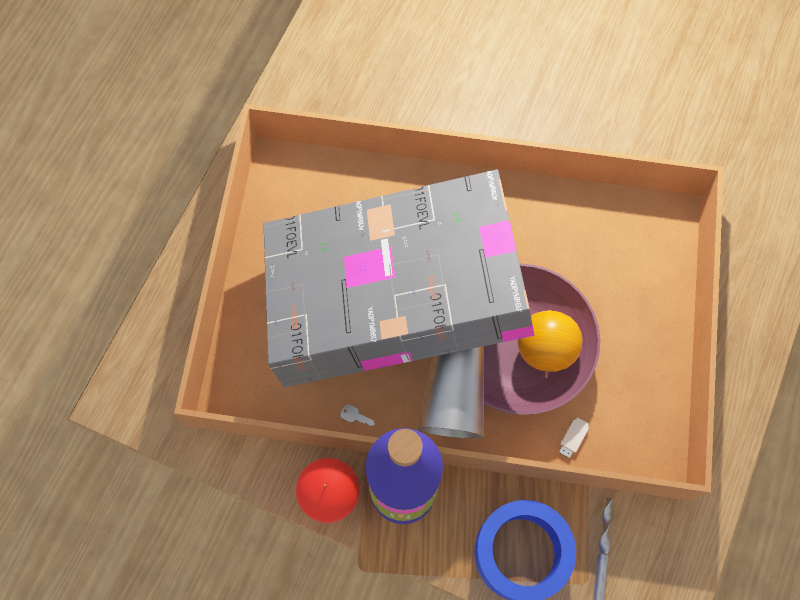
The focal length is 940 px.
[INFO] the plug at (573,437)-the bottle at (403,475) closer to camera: The bottle
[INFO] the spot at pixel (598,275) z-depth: 46.6 inches
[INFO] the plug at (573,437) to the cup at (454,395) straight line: 7.1 inches
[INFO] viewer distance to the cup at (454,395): 40.2 inches
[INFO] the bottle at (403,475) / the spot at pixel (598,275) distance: 17.5 inches
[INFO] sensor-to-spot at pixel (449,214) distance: 42.0 inches
